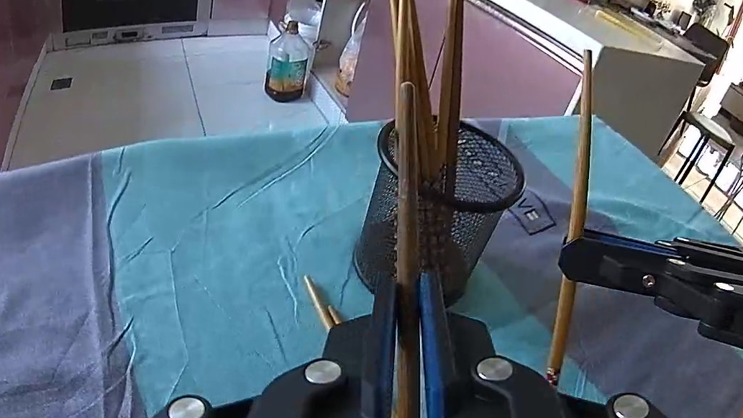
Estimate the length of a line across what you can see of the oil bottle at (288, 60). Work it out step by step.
True size ~ 34.4 cm
Edges: (279, 102), (297, 21)
Apparent size = sqrt((297 - 279)**2 + (102 - 21)**2) = 83 px
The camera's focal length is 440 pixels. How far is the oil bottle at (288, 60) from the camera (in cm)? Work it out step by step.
Depth = focal length * true size / apparent size = 440 * 34.4 / 83 = 182.4 cm
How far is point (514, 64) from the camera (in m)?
0.886
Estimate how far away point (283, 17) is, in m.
2.170
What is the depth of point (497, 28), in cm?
90.9
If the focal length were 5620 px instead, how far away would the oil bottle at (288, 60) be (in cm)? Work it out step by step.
Depth = focal length * true size / apparent size = 5620 * 34.4 / 83 = 2329.3 cm
